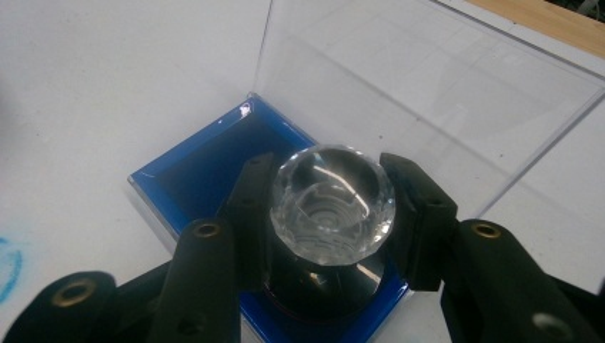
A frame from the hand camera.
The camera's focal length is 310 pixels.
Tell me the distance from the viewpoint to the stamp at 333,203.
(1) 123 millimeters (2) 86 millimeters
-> 2
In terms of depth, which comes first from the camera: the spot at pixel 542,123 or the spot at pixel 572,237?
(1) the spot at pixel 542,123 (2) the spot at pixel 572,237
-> 2
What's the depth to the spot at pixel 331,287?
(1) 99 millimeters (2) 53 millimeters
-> 1
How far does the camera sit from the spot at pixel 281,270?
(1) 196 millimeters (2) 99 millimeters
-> 2
